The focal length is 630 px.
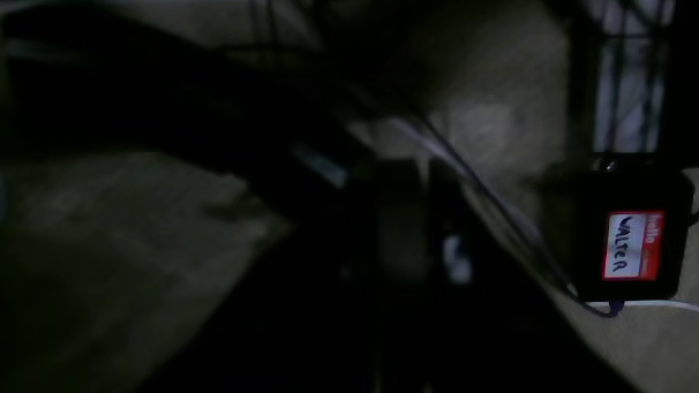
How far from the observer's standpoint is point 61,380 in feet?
2.719

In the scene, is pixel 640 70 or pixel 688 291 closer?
pixel 640 70

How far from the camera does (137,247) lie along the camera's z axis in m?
0.716

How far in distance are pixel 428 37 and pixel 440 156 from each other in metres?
0.120

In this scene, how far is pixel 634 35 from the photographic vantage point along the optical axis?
1.714 ft

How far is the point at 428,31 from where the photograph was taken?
0.573 m

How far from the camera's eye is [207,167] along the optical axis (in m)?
0.660

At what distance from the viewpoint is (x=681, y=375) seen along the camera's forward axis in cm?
80.0

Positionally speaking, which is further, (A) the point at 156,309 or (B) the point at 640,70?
(A) the point at 156,309

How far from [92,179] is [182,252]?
12.2cm

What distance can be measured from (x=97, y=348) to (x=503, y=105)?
57.2 cm

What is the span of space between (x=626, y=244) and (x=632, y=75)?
157mm

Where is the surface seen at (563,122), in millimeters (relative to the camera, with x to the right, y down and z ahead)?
(210, -72, 602)

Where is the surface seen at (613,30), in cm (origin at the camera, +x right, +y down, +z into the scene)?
(22.8, -14.3, 52.6)

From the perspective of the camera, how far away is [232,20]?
1.933 feet

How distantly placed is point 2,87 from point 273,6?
283 millimetres

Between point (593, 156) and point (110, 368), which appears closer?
point (593, 156)

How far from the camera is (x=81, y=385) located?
0.828 m

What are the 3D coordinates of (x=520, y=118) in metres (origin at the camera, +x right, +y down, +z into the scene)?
(0.168, -0.076, 0.603)

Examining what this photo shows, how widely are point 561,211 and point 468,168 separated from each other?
0.364 ft

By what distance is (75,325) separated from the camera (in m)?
0.781
